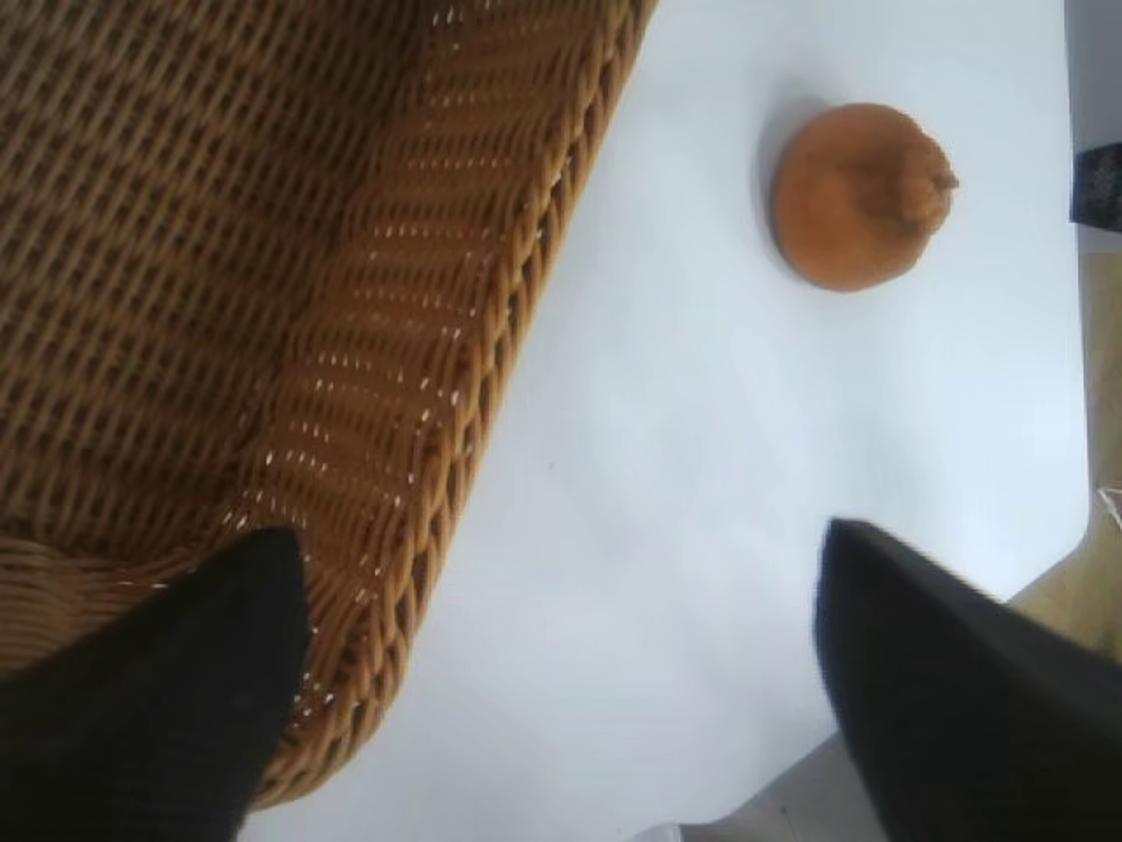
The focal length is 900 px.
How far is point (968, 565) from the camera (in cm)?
56.9
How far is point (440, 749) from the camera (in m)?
0.358
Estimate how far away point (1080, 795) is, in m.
0.066
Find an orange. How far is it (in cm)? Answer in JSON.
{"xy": [858, 193], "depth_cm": 41.9}
